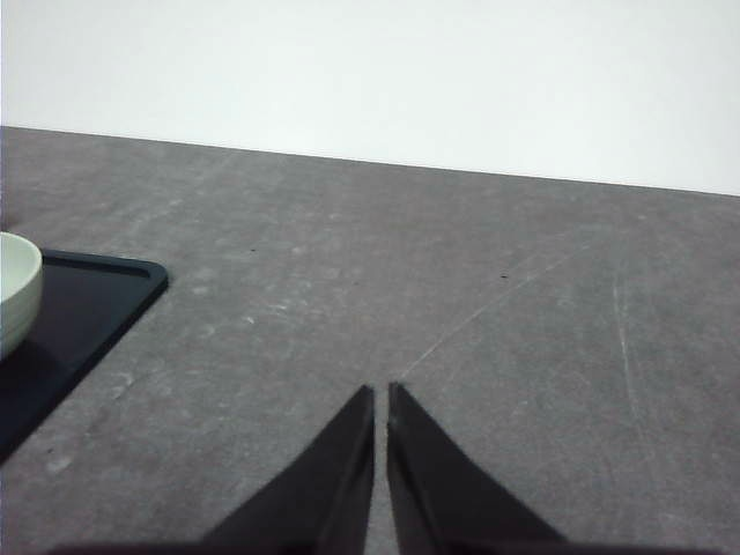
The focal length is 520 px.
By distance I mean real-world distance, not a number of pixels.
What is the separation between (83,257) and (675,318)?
47.8cm

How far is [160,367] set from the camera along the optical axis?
329 millimetres

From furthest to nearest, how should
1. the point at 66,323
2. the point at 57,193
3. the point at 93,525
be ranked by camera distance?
the point at 57,193 → the point at 66,323 → the point at 93,525

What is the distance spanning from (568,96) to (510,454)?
1.700 feet

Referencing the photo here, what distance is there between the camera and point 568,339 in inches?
15.19

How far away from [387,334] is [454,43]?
429 mm

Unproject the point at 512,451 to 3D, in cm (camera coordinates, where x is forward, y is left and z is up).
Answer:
(28.9, -7.3, -9.7)

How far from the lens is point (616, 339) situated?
0.39m

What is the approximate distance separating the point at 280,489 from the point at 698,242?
59.8 cm

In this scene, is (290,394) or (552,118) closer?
(290,394)

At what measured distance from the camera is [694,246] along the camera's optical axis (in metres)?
0.55

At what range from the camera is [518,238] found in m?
0.54

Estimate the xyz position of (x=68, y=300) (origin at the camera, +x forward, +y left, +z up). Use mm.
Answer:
(381, 225, -17)

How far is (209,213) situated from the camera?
1.760 feet

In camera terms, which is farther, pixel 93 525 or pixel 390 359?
pixel 390 359

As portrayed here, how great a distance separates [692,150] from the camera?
26.53 inches

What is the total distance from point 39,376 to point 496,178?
56.2cm

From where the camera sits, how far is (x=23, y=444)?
0.887 feet

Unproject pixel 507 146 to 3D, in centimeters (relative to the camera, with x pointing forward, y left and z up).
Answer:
(69.4, -16.8, 17.2)

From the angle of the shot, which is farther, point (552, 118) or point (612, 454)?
point (552, 118)

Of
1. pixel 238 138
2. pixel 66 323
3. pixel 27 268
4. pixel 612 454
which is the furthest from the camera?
pixel 238 138

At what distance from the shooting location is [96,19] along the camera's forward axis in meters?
0.67

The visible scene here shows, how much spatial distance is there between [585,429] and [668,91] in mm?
517
